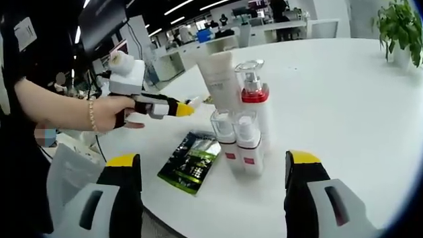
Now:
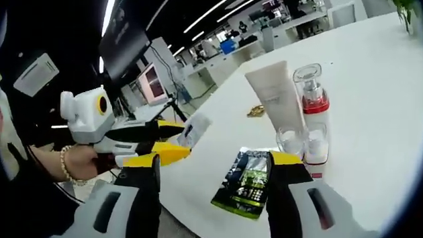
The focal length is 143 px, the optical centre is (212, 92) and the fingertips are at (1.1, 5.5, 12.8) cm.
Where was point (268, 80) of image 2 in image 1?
[214, 67]
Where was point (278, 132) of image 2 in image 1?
[214, 113]
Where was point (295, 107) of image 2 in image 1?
[235, 95]
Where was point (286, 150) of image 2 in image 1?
[220, 130]
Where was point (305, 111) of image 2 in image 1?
[243, 100]
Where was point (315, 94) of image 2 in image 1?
[254, 86]
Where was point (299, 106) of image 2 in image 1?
[238, 94]
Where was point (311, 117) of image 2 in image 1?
[248, 106]
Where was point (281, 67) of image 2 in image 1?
[227, 58]
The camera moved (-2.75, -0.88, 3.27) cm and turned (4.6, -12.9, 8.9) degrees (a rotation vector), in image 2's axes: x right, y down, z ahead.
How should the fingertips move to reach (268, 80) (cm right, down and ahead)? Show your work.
Match in image 1: (214, 67)
Lens distortion: too large to triangulate
Depth ≈ 17.2 cm
Right of the camera ≈ 7.2 cm
Down from the camera ≈ -1.5 cm
From the fingertips = (right, down, depth) - fingertips = (7.2, -1.5, 17.2) - (1.1, 5.5, 12.8) = (6.1, -7.0, 4.4) cm
Would closing now pinch that exact spot? no
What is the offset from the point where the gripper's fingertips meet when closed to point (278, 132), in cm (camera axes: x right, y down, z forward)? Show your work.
Match in image 1: (214, 113)
Lens distortion: too large to triangulate
Depth ≈ 15.2 cm
Right of the camera ≈ 8.0 cm
Down from the camera ≈ 4.8 cm
From the fingertips = (right, down, depth) - fingertips = (8.0, 4.8, 15.2) - (1.1, 5.5, 12.8) = (6.9, -0.7, 2.4) cm
Would closing now pinch that exact spot? no
